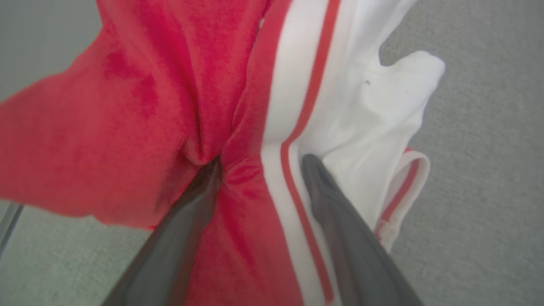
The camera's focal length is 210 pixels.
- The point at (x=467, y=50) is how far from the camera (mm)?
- About 125 mm.
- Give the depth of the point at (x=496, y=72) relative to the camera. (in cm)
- 12.2 cm, roughly.
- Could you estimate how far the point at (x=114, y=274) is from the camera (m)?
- Maybe 0.113 m.
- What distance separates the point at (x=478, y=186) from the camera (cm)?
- About 11.0 cm from the camera.
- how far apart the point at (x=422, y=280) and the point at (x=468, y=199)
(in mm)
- Best guess: 51 mm.
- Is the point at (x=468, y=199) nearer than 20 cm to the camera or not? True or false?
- True
